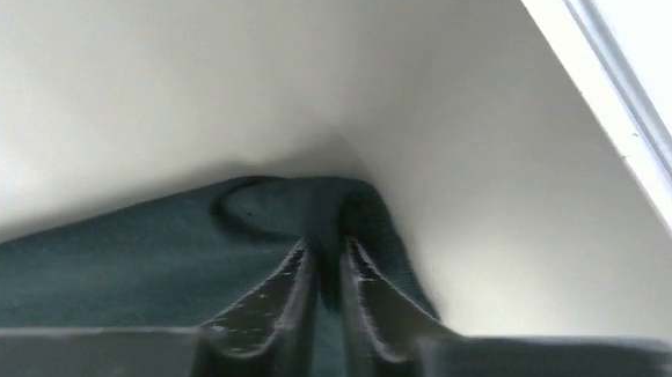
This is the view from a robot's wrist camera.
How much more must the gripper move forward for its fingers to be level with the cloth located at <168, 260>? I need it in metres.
Approx. 0.007 meters.
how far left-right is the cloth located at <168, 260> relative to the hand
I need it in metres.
0.061 meters left.
